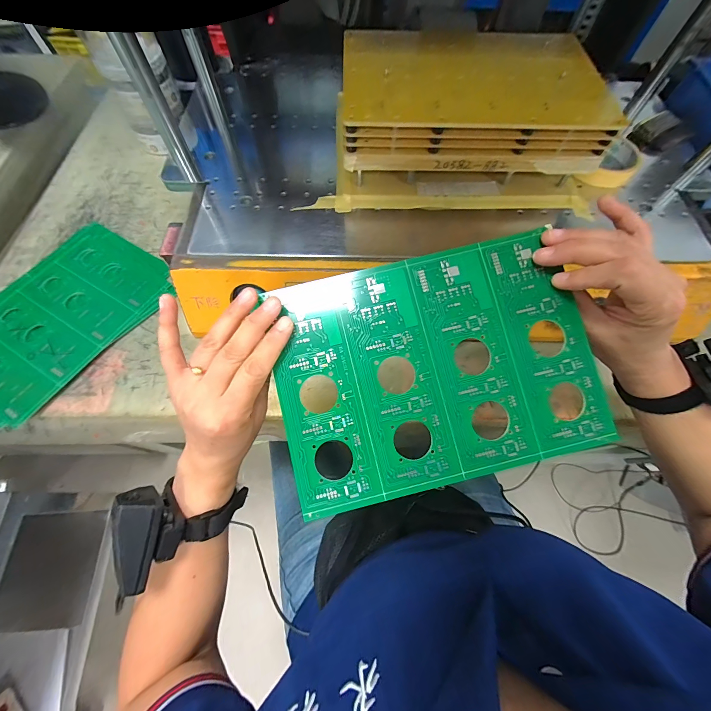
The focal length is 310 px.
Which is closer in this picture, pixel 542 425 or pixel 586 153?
pixel 542 425

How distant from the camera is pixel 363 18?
0.66 meters

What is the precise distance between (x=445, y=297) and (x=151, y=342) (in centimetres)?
38.0

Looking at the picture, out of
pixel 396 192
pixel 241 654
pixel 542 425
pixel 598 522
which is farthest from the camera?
pixel 598 522

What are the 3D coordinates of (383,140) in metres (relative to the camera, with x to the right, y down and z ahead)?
(0.031, -0.239, 0.342)

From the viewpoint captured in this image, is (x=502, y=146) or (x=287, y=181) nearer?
(x=502, y=146)

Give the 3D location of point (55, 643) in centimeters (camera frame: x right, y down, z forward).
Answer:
(-51.2, 49.0, 52.4)

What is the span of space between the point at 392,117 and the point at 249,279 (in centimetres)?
23.2

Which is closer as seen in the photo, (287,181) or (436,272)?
(436,272)

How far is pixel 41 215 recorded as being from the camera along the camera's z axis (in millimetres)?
504

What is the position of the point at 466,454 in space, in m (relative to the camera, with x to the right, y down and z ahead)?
(0.082, 0.073, 0.225)

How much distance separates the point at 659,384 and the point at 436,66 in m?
0.41

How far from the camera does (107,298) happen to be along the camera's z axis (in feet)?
1.38

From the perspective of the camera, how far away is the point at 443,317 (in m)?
0.24

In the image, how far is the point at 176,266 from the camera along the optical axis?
0.35 metres

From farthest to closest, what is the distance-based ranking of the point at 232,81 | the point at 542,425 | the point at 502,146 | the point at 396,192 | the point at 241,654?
the point at 241,654 > the point at 232,81 > the point at 396,192 > the point at 502,146 > the point at 542,425

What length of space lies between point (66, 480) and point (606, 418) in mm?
1522

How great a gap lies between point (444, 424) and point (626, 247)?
0.18 metres

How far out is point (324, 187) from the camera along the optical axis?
15.88 inches

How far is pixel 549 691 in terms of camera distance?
0.15 m

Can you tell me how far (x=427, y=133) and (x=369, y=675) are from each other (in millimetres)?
460

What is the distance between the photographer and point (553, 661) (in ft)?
0.55

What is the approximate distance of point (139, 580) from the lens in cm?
22.8
